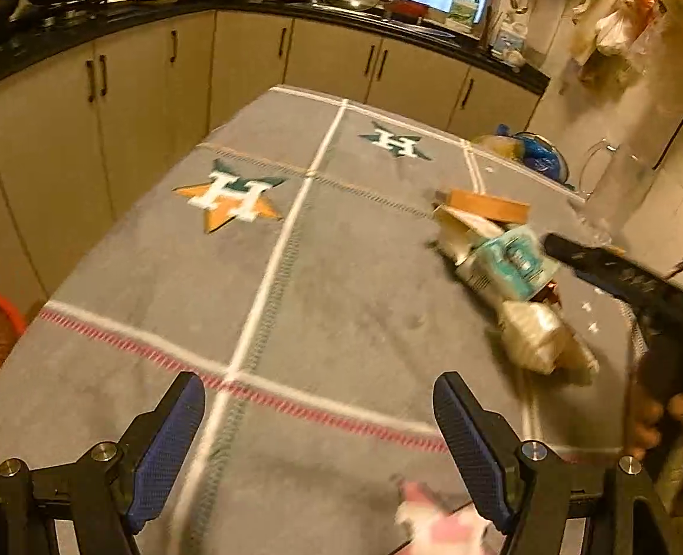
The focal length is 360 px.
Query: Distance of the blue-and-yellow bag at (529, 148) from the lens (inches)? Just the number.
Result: 36
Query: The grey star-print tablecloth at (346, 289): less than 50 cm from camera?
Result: Yep
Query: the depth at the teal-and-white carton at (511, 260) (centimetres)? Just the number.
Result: 27
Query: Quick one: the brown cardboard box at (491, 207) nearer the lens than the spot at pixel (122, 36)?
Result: Yep
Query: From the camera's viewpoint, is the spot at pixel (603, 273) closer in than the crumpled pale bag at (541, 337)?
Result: Yep
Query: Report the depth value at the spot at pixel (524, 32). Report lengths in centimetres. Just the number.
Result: 134
